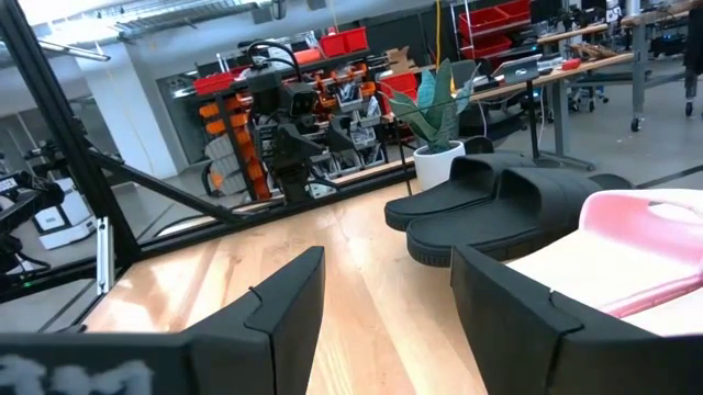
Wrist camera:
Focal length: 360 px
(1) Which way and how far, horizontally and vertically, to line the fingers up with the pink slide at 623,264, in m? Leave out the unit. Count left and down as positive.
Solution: -0.186, 0.078
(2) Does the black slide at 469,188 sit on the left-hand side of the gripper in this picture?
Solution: No
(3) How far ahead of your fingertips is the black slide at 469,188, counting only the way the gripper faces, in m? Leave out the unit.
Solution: 0.338
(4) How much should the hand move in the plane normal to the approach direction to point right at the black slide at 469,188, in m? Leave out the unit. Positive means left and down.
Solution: -0.139, 0.091
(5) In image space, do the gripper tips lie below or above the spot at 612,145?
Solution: Below
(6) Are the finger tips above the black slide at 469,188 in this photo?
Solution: No
